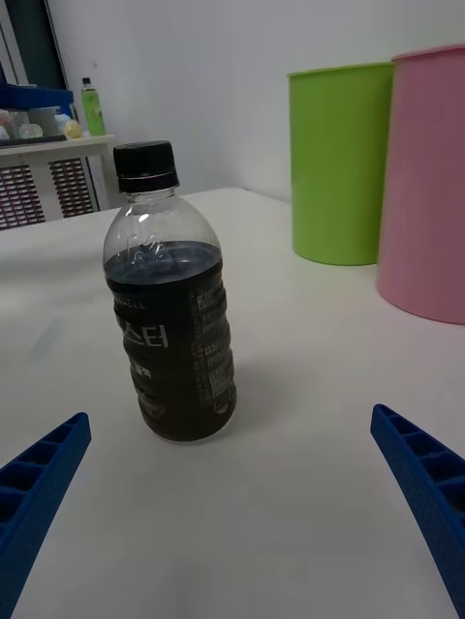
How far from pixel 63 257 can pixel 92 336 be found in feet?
0.919

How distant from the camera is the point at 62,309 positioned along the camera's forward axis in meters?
0.447

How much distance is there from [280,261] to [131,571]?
403 mm

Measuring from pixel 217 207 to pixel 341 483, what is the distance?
67.8 centimetres

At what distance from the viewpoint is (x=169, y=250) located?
19.7 centimetres

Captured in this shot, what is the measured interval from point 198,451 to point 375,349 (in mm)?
176

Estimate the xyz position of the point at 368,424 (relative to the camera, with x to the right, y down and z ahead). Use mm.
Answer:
(94, 75, 255)

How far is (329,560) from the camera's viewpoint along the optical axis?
0.182 meters

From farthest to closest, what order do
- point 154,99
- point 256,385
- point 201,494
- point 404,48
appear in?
point 154,99 > point 404,48 > point 256,385 > point 201,494

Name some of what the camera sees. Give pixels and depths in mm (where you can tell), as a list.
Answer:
- lime green bin (336,160): 428 mm
- small clear PET bottle (173,306)
- pink bin (426,184): 315 mm

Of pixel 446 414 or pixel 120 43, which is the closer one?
pixel 446 414

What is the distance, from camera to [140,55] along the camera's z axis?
129.2 centimetres

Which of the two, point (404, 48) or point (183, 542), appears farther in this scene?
point (404, 48)

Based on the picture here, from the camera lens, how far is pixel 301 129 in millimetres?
442

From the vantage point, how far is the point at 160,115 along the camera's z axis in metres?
1.293

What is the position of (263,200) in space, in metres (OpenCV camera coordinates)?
(0.075, -0.242, 0.826)

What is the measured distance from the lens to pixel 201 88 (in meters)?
0.973

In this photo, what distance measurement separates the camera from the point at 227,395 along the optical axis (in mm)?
255
